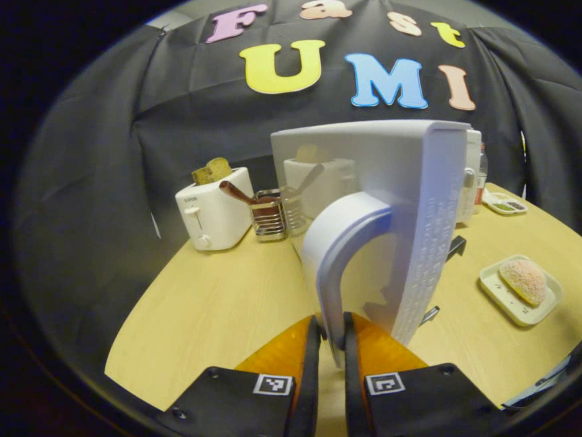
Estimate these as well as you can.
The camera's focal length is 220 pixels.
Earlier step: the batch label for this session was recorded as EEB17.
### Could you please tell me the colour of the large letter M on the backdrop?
The large letter M is blue.

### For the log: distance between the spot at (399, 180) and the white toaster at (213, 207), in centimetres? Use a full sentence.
Going straight from the spot at (399, 180) to the white toaster at (213, 207) covers 44.4 cm.

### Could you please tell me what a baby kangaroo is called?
A baby kangaroo is called a joey.

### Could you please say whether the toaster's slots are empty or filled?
Filled, with bread sticking out.

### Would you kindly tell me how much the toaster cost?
I'm sorry, but the photo can't show how much the toaster cost.

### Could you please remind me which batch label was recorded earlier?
The batch label recorded earlier was EEB17.

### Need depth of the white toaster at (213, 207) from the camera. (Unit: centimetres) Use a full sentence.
In this image, the depth of the white toaster at (213, 207) is roughly 46.1 cm.

